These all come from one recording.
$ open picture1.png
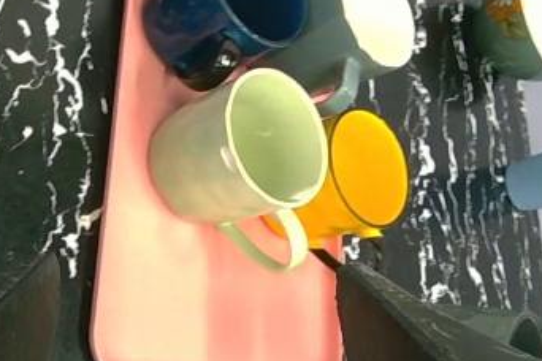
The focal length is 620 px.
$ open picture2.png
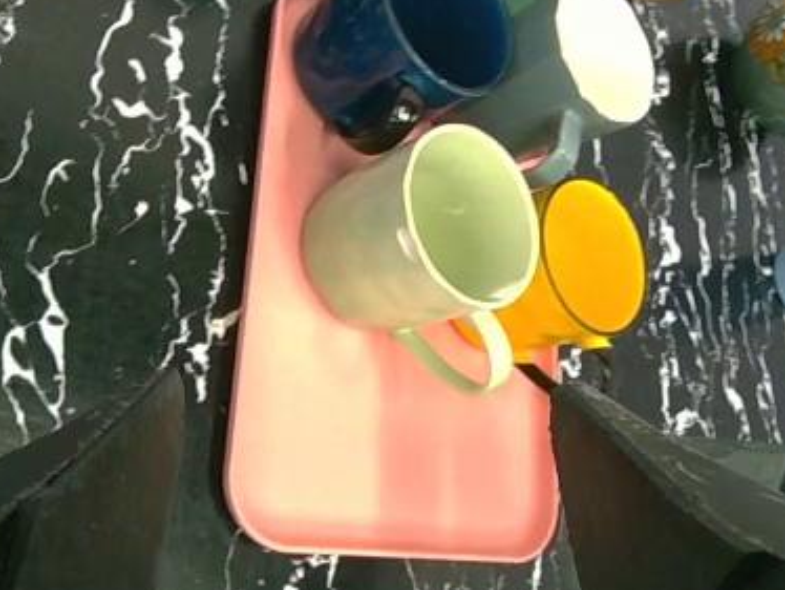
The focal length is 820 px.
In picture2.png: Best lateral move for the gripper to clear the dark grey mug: left.
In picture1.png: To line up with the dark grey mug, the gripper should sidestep right.
